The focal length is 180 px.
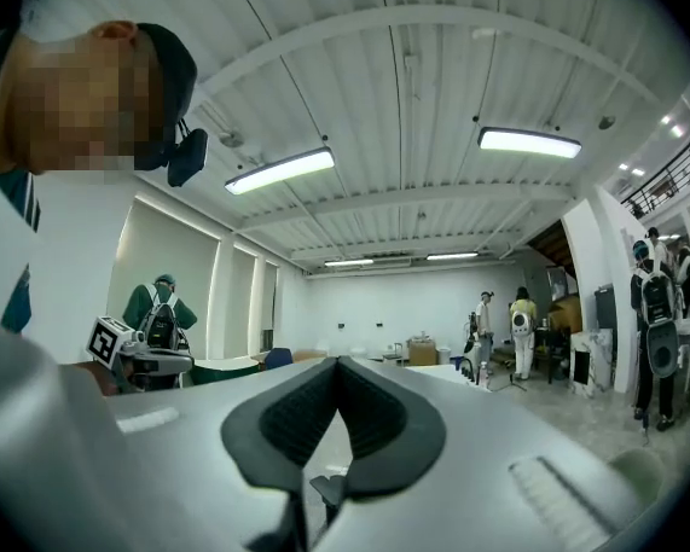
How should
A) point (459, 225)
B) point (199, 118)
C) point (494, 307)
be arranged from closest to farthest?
point (199, 118)
point (459, 225)
point (494, 307)

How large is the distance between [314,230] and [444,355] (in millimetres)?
4434

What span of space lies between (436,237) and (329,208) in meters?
2.633

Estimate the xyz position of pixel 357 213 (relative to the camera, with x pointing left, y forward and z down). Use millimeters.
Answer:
(-206, 2918, -1041)

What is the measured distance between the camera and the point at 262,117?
1.209 m

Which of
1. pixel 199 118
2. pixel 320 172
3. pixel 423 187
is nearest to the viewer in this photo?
pixel 199 118

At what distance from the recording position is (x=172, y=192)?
5.637 ft

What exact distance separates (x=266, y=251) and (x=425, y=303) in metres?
4.417

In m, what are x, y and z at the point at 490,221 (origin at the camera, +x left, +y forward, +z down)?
(-2.922, 3.052, -1.056)

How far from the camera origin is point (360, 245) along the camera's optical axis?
4226 mm

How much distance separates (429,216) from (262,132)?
112.17 inches

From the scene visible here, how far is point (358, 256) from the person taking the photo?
471.0 cm

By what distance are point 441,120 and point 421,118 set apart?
0.202 m

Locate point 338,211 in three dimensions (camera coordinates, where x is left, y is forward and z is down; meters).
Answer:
(0.083, 2.531, -0.923)

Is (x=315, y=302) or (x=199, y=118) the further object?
(x=315, y=302)

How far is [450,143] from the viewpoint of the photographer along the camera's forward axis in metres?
1.489

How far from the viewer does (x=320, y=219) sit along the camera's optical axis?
10.093ft

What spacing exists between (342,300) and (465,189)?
4.075 metres

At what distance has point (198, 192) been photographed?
2044mm

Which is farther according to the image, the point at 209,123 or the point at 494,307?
the point at 494,307

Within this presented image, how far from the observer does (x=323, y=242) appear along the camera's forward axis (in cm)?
417.4

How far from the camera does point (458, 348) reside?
4536 mm

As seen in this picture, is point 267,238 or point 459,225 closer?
point 459,225
